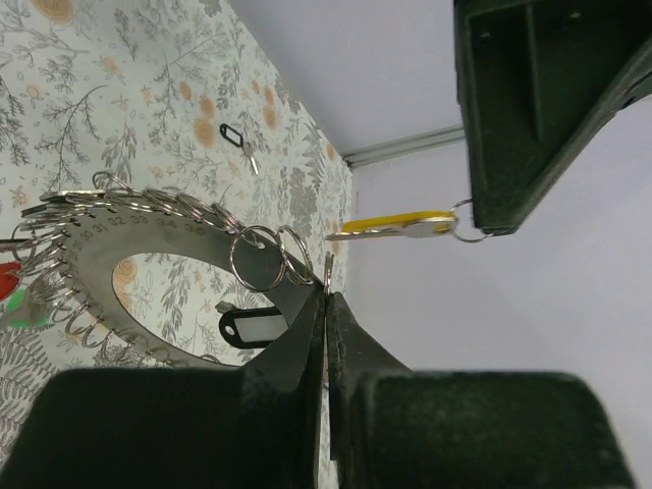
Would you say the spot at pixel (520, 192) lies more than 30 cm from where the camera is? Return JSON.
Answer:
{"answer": false}
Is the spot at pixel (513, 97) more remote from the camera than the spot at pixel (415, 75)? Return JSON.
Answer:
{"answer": false}
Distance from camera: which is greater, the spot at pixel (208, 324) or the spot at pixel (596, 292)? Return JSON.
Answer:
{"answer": "spot at pixel (596, 292)"}
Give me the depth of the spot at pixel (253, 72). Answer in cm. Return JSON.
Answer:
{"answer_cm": 64.7}
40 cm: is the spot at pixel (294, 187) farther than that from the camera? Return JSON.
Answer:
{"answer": true}
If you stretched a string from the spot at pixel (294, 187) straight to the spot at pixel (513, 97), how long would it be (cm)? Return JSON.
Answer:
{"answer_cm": 59.4}
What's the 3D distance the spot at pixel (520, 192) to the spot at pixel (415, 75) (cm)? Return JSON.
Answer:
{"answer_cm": 73.7}
